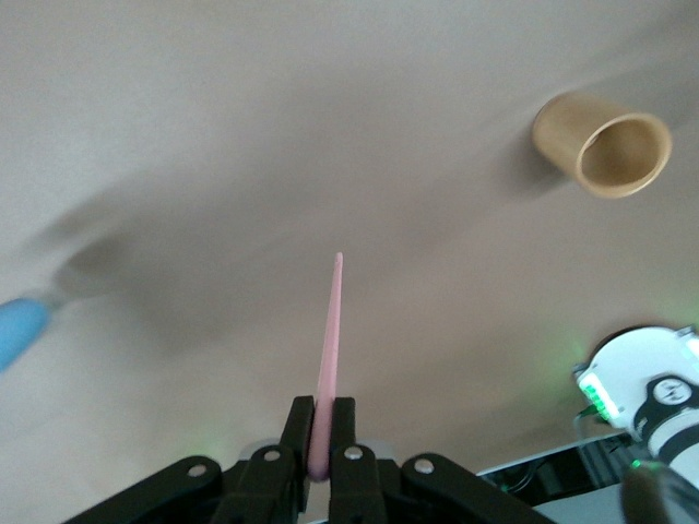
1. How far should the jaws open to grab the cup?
8.2 centimeters
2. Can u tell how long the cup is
14.4 centimeters
